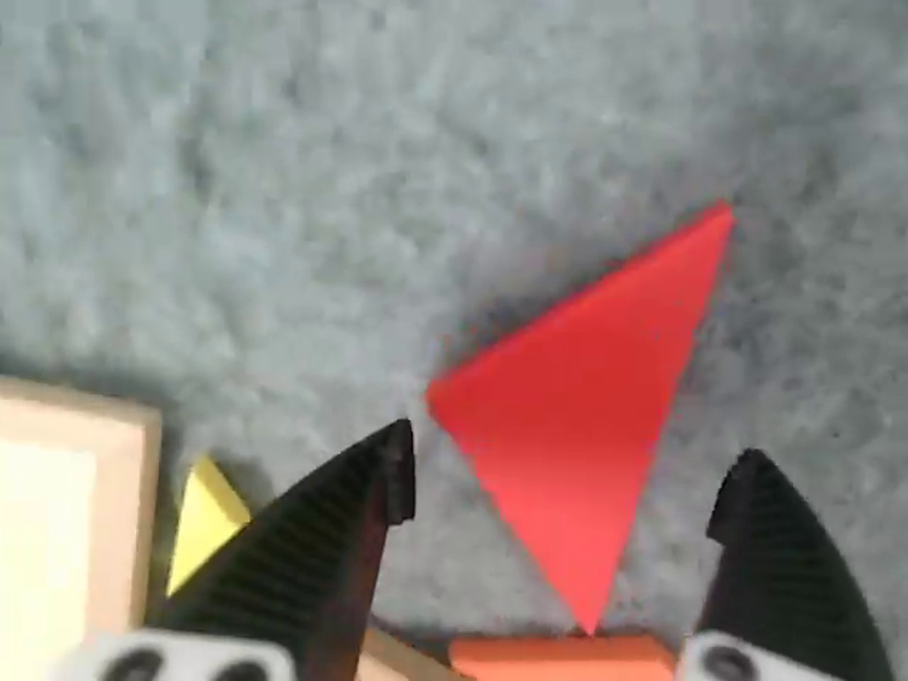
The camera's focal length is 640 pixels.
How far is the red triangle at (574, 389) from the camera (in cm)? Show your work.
True size ≈ 4.0 cm
Endpoints: (475, 356), (664, 420)
Apparent size = √((664 - 475)² + (420 - 356)²) = 200 px
Depth = focal length · true size / apparent size = 640 · 4.0 / 200 = 12.8 cm
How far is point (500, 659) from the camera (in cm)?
14.9
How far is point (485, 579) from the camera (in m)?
0.150
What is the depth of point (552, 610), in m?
0.152
